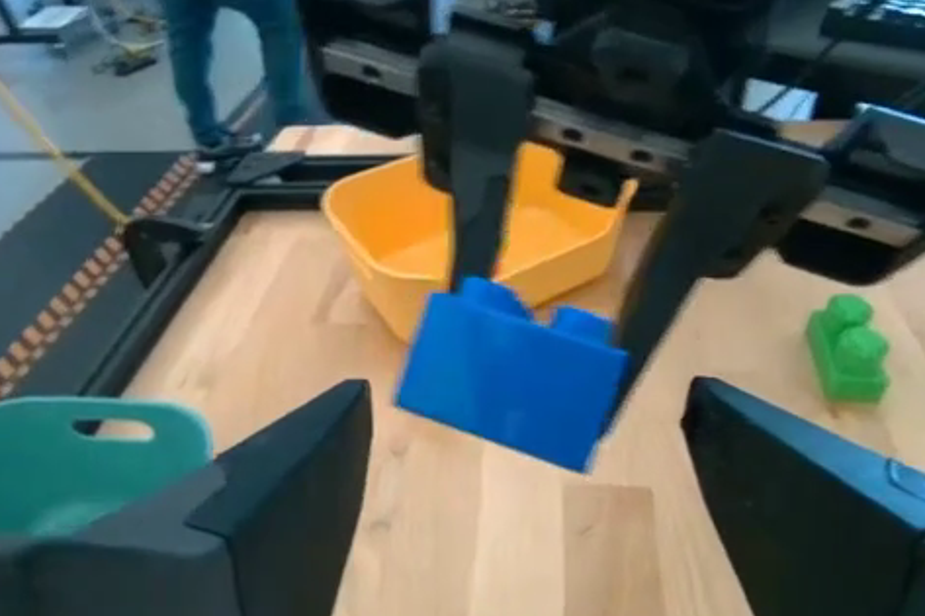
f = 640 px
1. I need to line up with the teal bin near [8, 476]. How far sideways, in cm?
From here, 25.0cm left.
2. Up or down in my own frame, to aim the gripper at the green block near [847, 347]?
You'd move down.
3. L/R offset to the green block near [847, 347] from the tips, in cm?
Something like 21.4cm right.
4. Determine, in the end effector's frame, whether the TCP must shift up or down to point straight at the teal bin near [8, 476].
It's down in the gripper's frame.
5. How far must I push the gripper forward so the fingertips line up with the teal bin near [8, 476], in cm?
Around 17.9cm to go.
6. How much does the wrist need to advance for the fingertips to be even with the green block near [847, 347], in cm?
About 24.8cm, forward only.
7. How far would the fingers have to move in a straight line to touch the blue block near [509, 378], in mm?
Distance is 10mm.
